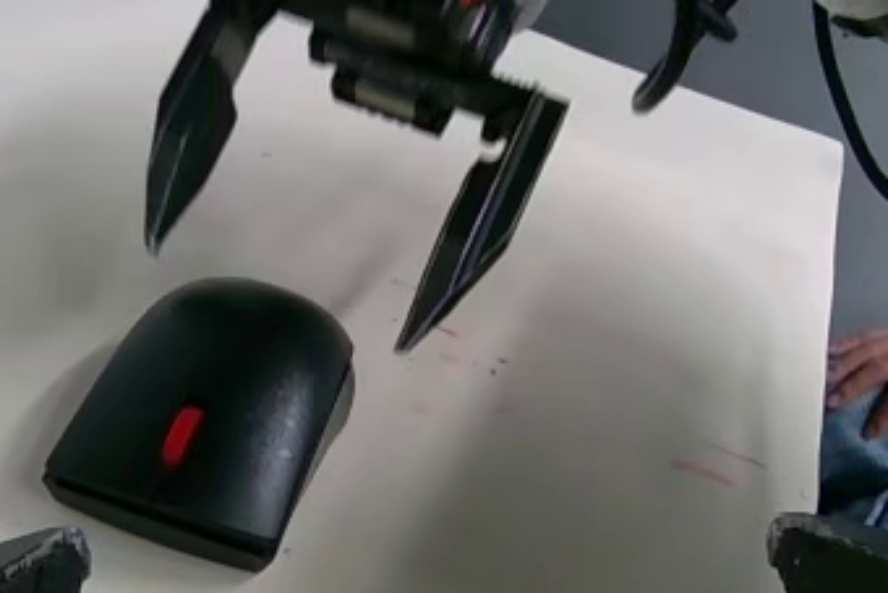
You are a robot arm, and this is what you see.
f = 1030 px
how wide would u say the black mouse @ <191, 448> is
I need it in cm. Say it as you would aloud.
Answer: Six centimetres.
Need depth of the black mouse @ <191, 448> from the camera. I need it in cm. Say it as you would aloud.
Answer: Twenty-four centimetres.
